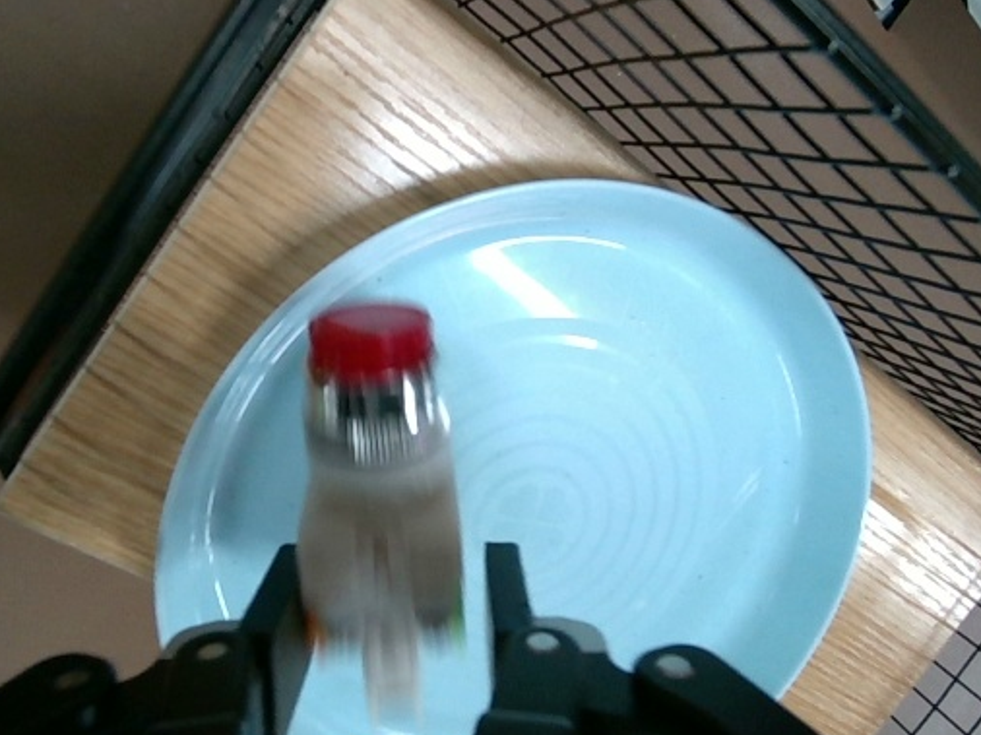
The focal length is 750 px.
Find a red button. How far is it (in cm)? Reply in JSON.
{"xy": [371, 340], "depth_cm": 12.9}
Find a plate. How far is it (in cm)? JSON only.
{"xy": [654, 410], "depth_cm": 20.4}
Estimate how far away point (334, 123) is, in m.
0.168
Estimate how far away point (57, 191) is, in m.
0.302
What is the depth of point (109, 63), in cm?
29.5
